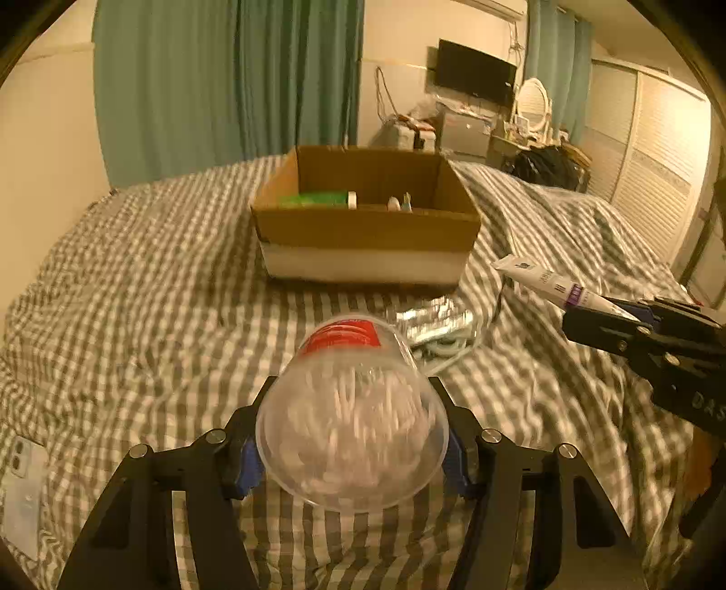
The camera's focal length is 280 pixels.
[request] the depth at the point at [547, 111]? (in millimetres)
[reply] Approx. 1537mm.
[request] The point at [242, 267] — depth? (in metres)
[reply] Approx. 0.311m.
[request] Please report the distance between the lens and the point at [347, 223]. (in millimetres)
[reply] Approx. 235mm.
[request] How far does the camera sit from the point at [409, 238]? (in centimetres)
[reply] Approx. 24.4cm.
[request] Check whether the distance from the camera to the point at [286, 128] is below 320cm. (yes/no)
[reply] Yes.
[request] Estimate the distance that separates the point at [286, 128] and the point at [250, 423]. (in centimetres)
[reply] Approx. 233.7cm.
